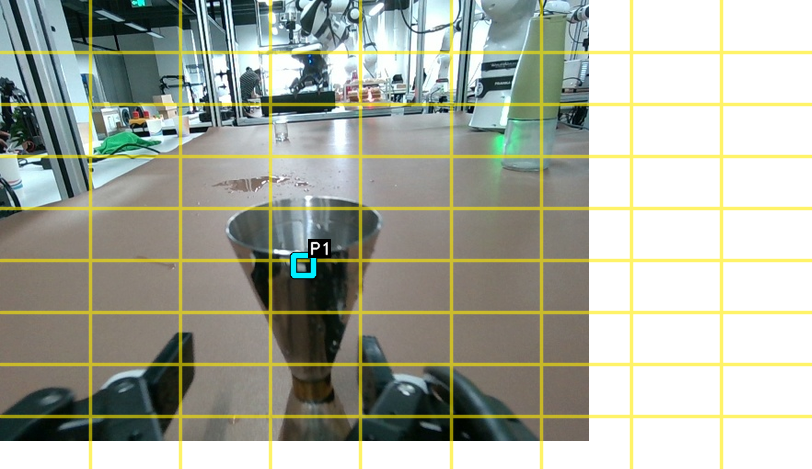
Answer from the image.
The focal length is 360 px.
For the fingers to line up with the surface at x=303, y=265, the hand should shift 12 millimetres right.
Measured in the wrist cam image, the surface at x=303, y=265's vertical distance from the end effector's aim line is 58 millimetres up.
